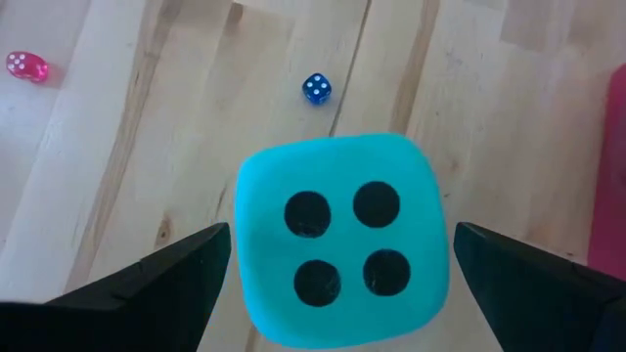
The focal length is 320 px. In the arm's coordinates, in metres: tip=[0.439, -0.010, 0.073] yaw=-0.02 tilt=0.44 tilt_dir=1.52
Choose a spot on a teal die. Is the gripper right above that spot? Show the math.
Teal die: pixel (341, 240)
Going straight down, the gripper lands at: (344, 234)
Gap right in the image ~ -0.001 m
Gap up in the image ~ -0.002 m
Image right, in the arm's axes = (cos(yaw), sin(yaw)) = (cos(-0.02), sin(-0.02)) = (1.000, -0.020)
Image up, in the arm's axes = (-sin(yaw), cos(yaw)) = (0.020, 1.000)
Move = gap right * image right + gap up * image up = -0.001 * (1.000, -0.020) + (-0.002) * (0.020, 1.000) = (-0.001, -0.002) m
New position = tip + move = (0.439, -0.010) + (-0.001, -0.002) = (0.438, -0.012) m
Distance to move = sqrt((-0.001)**2 + (-0.002)**2) = 0.002 m
Lined up (within 0.02 m)? 0.002 < 0.02, so yes
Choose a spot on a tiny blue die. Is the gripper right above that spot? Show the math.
Tiny blue die: pixel (315, 88)
Going straight down, the gripper lands at: (344, 234)
Gap right in the image ~ -0.010 m
Gap up in the image ~ 0.080 m
Image right, in the arm's axes = (cos(yaw), sin(yaw)) = (cos(-0.02), sin(-0.02)) = (1.000, -0.020)
Image up, in the arm's axes = (-sin(yaw), cos(yaw)) = (0.020, 1.000)
Move = gap right * image right + gap up * image up = -0.010 * (1.000, -0.020) + 0.080 * (0.020, 1.000) = (-0.008, 0.080) m
New position = tip + move = (0.439, -0.010) + (-0.008, 0.080) = (0.431, 0.070) m
Distance to move = sqrt((-0.008)**2 + 0.080**2) = 0.080 m
Lined up (within 0.02 m)? 0.080 >= 0.02, so no
